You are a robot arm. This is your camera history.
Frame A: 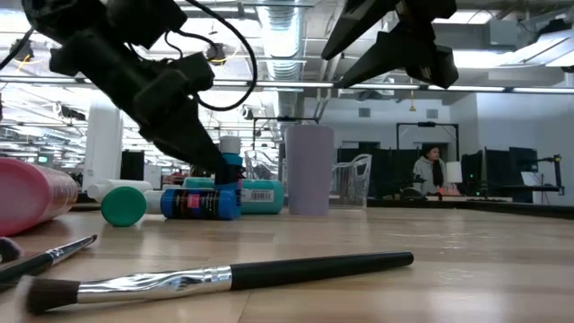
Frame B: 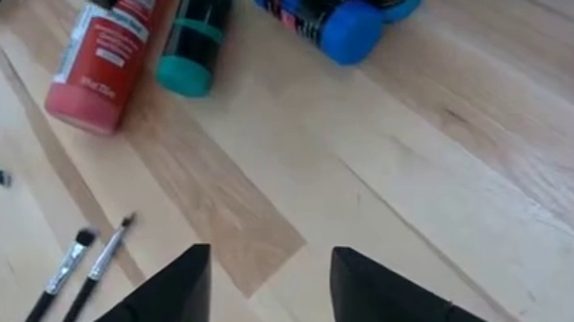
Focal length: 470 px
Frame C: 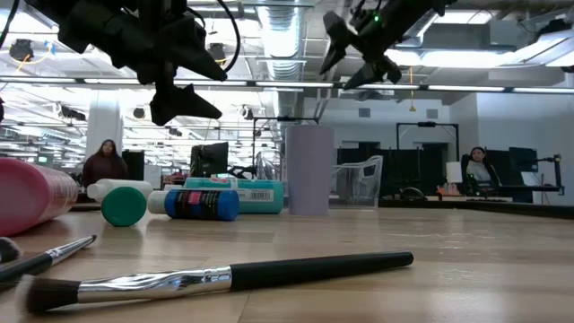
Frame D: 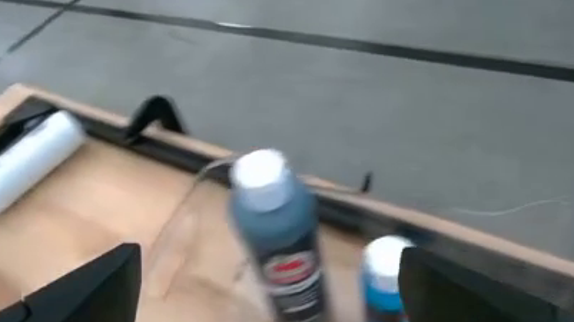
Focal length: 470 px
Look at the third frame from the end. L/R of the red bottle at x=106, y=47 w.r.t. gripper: left
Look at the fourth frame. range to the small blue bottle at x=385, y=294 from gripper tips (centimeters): 19
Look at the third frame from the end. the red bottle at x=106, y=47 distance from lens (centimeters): 30
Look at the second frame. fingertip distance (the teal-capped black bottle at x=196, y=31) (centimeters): 21
